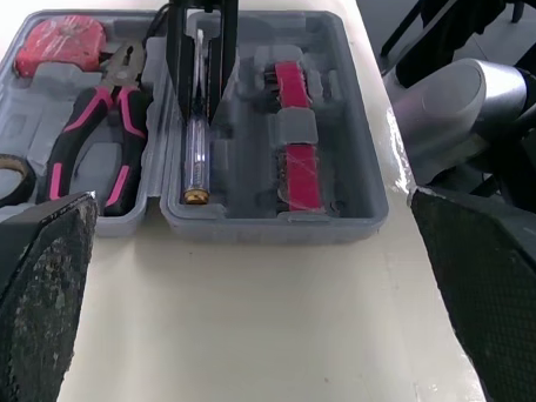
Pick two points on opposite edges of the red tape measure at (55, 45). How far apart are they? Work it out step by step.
Real span ≈ 6.0 cm
Endpoints: (19, 49), (106, 40)
Apparent span = √((106 − 19)² + (49 − 40)²) = 87 px
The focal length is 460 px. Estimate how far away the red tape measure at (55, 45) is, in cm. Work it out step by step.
Depth = focal length × real span / apparent span = 460 × 6.0 / 87 = 31.7 cm
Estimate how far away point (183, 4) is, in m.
0.249
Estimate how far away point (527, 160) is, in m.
0.356
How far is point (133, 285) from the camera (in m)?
0.235
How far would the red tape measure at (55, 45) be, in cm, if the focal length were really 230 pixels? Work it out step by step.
Depth = focal length × real span / apparent span = 230 × 6.0 / 87 = 15.9 cm
